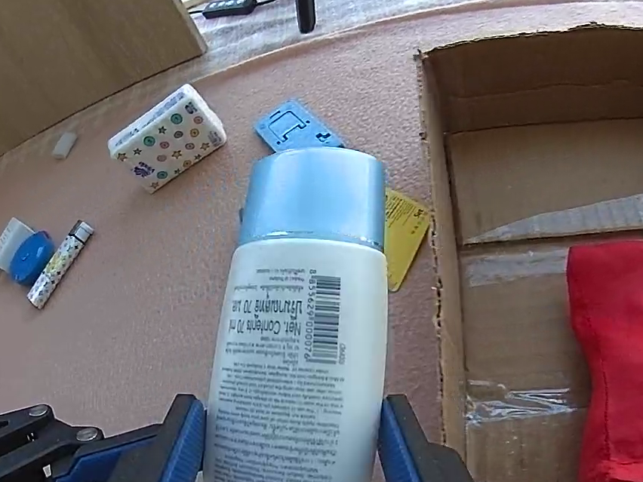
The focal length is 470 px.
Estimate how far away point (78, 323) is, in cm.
32.4
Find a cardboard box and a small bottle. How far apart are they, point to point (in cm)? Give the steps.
Cardboard box: at (594, 132), depth ≈ 21.6 cm
Small bottle: at (300, 350), depth ≈ 10.5 cm
Gap across the image ≈ 20.3 cm
Depth gap = 21.6 - 10.5 = 11.1 cm
Distance = sqrt(gap across the image^2 + depth gap^2) = sqrt(20.3^2 + 11.1^2) = 23.1 cm
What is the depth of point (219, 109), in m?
0.362
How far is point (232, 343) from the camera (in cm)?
11.2
